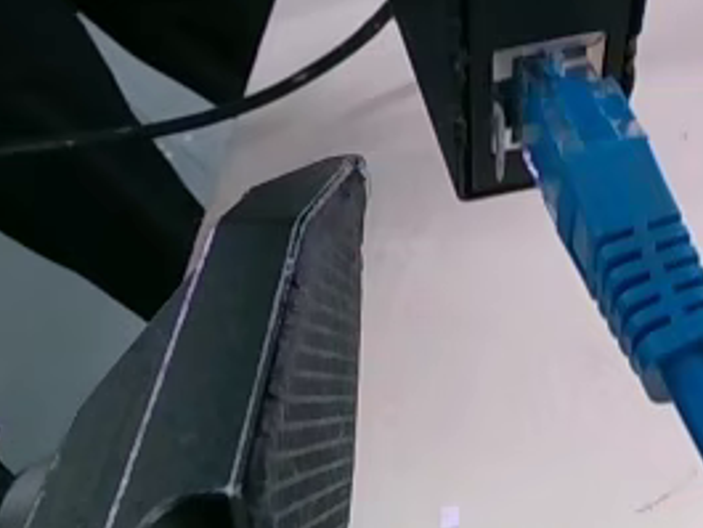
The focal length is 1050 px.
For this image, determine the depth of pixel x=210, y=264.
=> Roughly 3.0 inches
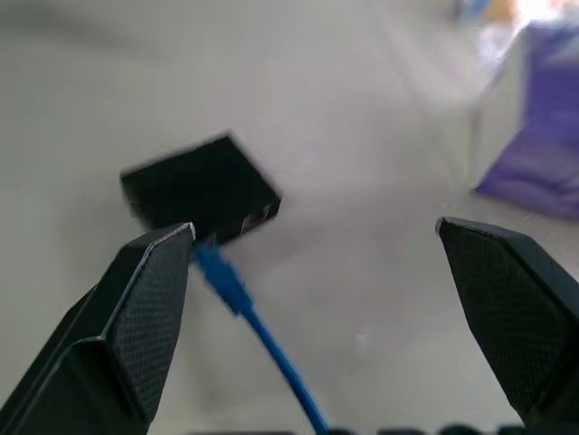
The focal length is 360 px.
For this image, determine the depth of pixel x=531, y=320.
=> Roughly 2.6 inches
